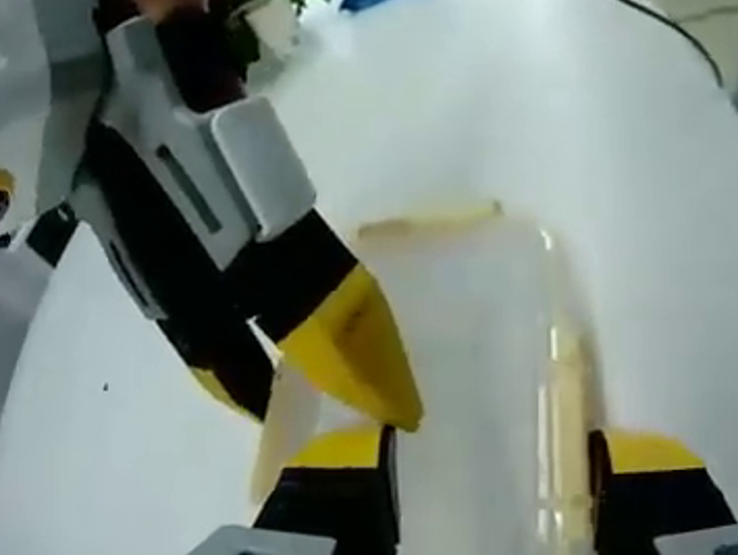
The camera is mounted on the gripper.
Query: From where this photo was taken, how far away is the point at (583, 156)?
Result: 24.6 cm
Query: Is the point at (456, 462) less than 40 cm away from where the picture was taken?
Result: yes
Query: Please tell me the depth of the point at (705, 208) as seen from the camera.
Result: 18.2 cm
